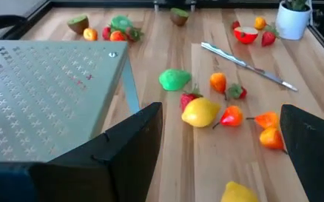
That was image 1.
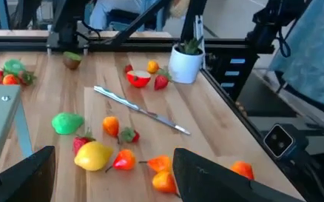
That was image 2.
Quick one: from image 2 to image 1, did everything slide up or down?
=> Up
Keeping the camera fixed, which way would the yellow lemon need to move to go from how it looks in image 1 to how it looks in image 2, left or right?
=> Left
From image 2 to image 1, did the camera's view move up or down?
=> Down
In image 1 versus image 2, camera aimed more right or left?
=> Left
